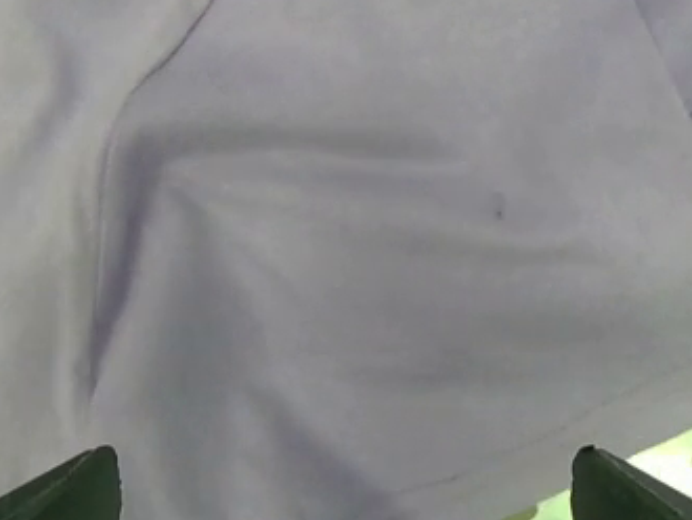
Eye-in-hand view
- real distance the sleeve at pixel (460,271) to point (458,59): 0.053 m
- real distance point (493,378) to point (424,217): 0.047 m
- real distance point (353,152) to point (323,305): 0.040 m
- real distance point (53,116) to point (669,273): 0.165 m
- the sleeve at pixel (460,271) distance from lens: 0.218 m
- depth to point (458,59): 0.211 m
